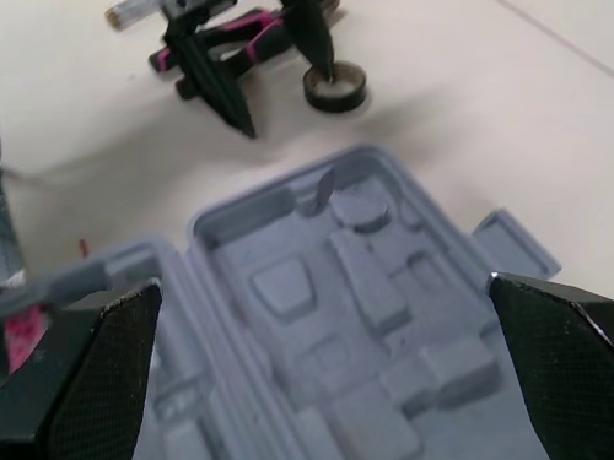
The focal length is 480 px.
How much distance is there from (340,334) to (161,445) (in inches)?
3.61

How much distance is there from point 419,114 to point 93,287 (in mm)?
222

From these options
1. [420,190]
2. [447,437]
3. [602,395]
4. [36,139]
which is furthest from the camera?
[36,139]

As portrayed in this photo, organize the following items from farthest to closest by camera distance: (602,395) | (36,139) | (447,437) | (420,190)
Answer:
(36,139) → (420,190) → (447,437) → (602,395)

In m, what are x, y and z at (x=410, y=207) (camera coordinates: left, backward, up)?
(-0.055, -0.260, 0.012)

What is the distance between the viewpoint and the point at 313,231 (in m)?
0.257

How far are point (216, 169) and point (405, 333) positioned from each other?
0.150m

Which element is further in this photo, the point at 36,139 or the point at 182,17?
the point at 36,139

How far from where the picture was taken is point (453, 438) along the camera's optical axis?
195 mm

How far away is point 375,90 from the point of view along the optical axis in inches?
13.11

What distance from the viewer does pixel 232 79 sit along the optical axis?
28.9cm

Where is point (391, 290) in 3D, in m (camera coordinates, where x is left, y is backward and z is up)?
(-0.040, -0.229, -0.029)

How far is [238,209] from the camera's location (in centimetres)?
25.8

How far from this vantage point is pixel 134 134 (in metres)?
0.315

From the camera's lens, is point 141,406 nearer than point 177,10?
Yes

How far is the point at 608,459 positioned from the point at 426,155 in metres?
0.244

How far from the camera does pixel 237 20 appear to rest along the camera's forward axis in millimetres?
366

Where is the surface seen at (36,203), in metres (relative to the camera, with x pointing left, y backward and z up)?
(0.165, -0.285, 0.017)

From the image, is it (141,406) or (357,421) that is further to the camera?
(357,421)

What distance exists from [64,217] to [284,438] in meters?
0.186

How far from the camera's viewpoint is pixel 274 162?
0.972ft

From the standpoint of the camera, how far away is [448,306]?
229mm

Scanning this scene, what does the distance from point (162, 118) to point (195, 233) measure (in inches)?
4.55
